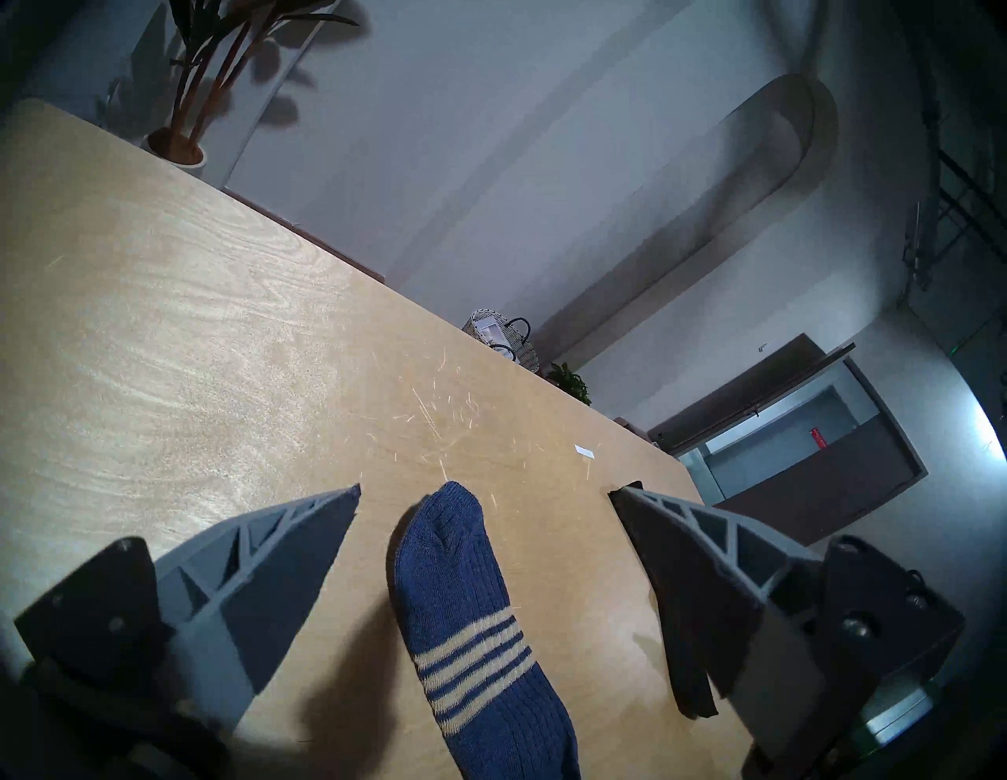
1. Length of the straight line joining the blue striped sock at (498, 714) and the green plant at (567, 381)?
about 212.7 cm
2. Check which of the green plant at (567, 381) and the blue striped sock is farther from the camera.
the green plant
